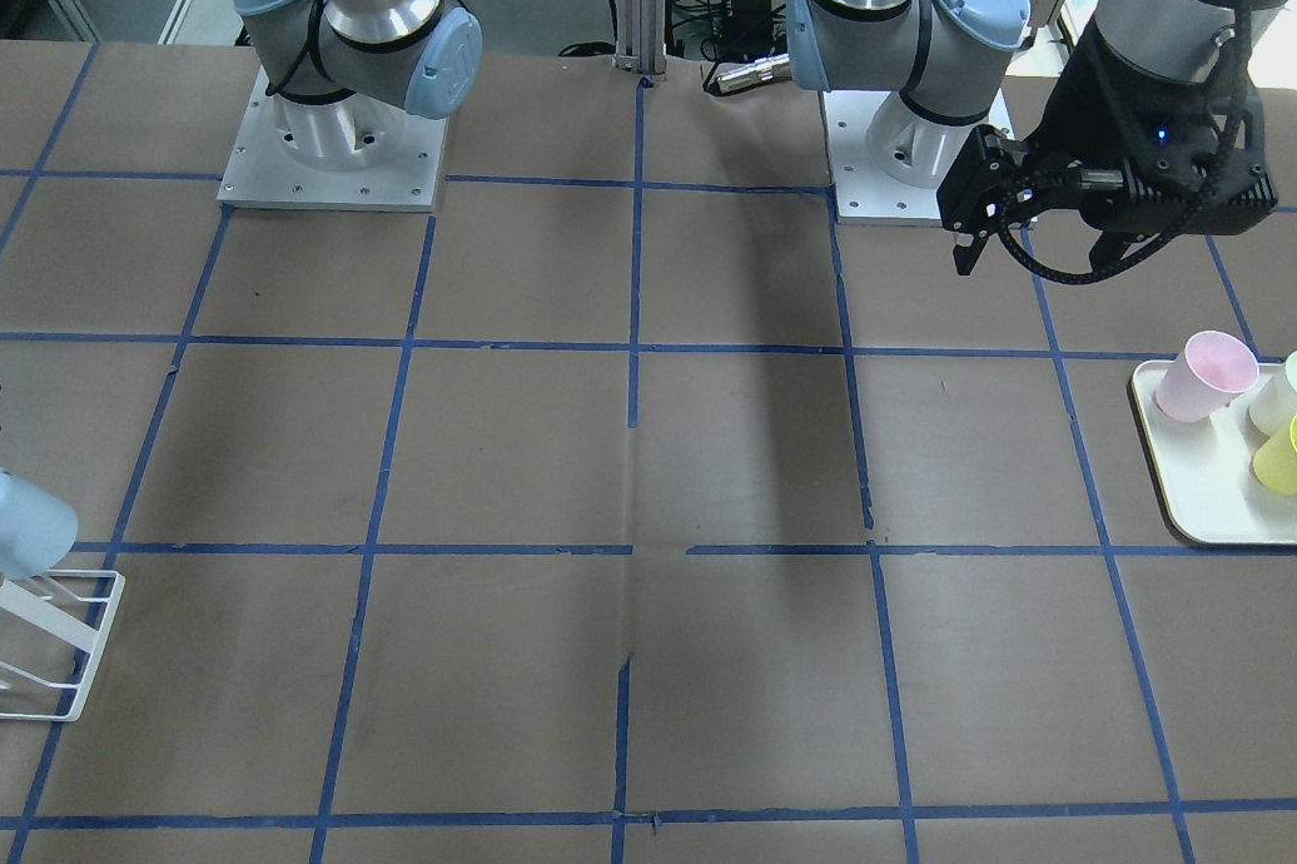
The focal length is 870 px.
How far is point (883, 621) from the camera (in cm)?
83.0
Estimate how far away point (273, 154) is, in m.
1.07
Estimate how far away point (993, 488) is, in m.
0.90
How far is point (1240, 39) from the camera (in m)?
0.38
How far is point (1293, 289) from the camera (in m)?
1.05
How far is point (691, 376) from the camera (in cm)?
95.0
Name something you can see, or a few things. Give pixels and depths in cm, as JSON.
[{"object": "cream plastic tray", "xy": [1208, 488], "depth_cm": 91.1}, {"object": "pink plastic cup", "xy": [1212, 367], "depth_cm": 94.0}]
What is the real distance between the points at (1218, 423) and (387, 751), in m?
0.90
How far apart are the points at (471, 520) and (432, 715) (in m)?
0.19
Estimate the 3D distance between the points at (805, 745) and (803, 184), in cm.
67.4
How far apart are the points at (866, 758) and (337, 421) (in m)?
0.62
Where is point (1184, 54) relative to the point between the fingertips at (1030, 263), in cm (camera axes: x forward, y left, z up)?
-17.8, -0.2, 6.2
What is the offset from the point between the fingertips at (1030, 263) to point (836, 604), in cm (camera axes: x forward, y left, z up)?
26.3, 8.6, -27.8
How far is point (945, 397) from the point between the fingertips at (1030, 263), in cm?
39.7
